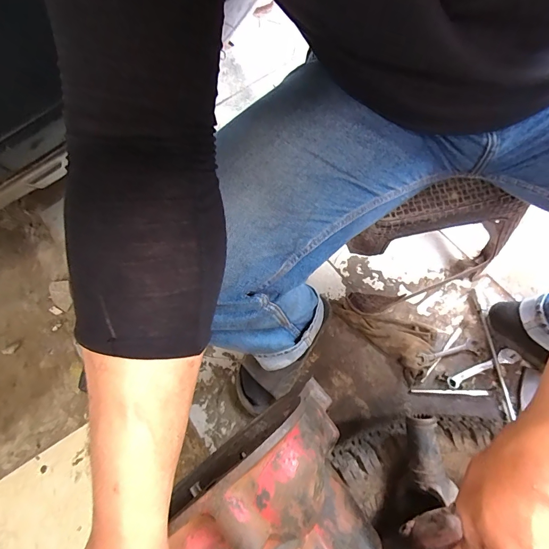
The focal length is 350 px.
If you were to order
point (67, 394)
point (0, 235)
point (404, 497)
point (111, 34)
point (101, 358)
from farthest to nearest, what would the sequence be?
point (0, 235), point (67, 394), point (404, 497), point (101, 358), point (111, 34)

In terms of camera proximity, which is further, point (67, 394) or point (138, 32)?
point (67, 394)

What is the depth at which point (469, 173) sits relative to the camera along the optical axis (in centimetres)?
44.5

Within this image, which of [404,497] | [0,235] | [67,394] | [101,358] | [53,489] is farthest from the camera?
[0,235]

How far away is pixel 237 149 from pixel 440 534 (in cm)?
44.8

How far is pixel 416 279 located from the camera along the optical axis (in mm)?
775

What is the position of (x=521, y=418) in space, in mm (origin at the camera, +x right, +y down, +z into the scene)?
(205, 120, 289)

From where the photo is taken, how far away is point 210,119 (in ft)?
0.78

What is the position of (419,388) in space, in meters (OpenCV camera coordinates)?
(0.287, 0.226, 0.690)

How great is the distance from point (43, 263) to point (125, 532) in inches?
34.87

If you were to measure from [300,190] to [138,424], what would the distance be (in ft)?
0.78

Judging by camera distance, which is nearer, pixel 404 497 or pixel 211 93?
pixel 211 93

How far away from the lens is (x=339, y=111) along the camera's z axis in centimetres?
35.4

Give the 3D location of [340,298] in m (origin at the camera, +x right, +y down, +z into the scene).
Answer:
(0.149, 0.053, 0.782)

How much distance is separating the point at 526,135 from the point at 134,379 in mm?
448

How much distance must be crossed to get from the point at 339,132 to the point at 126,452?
330 mm

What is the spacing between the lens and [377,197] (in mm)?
407

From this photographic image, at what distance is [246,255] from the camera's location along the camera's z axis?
309 millimetres

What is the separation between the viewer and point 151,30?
0.19 m

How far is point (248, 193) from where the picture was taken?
308mm

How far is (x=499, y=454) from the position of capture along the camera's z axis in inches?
11.58

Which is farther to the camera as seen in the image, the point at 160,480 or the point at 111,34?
the point at 160,480

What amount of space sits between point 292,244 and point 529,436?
0.25 metres
